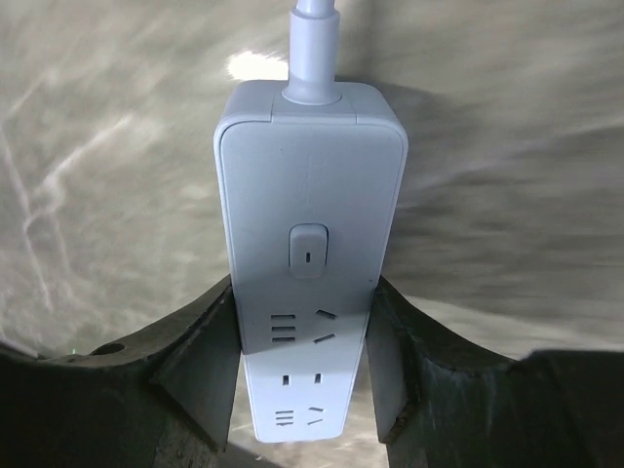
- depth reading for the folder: no folder in view
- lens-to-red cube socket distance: can't see any red cube socket
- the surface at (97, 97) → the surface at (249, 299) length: 0.100 m
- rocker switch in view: 1
